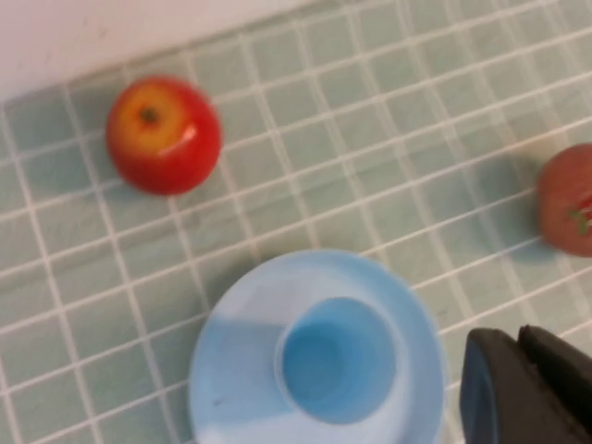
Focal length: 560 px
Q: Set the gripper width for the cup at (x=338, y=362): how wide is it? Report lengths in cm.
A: 8.9 cm.
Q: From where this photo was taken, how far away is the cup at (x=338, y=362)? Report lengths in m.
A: 0.435 m.
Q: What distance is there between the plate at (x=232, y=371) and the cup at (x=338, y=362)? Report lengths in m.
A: 0.081 m.
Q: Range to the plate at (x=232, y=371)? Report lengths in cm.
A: 43.3 cm.
